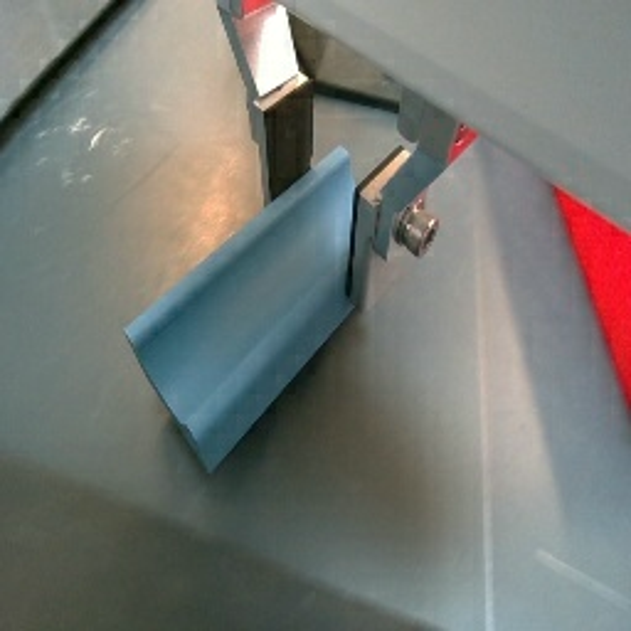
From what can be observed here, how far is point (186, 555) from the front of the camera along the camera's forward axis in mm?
108

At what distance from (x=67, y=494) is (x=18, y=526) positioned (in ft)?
0.06

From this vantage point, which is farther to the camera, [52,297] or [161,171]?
[161,171]

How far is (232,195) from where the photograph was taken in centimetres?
19.5

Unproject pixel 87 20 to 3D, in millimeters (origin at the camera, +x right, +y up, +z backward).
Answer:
(-140, 140, -242)

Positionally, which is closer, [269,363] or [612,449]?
[269,363]

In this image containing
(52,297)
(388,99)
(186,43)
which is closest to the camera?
(52,297)

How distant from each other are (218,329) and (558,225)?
0.610ft

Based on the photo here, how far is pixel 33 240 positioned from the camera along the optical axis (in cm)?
17.3

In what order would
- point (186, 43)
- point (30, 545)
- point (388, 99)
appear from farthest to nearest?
point (186, 43)
point (388, 99)
point (30, 545)

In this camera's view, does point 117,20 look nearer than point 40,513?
No

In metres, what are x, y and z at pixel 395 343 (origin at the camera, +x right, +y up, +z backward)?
(0.037, -0.009, -0.161)

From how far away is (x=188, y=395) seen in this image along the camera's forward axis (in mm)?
109

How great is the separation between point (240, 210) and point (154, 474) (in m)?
0.10

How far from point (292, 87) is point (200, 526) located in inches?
4.44

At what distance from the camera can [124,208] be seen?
0.19 metres

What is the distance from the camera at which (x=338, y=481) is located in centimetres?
13.4

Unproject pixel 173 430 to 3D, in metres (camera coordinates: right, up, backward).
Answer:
(-0.049, -0.031, -0.138)

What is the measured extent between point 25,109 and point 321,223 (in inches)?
7.54

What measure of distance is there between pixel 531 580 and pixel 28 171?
0.838ft

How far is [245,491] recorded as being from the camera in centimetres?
13.0

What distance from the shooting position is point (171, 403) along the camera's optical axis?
10.6 cm

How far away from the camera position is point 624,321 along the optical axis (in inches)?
6.29
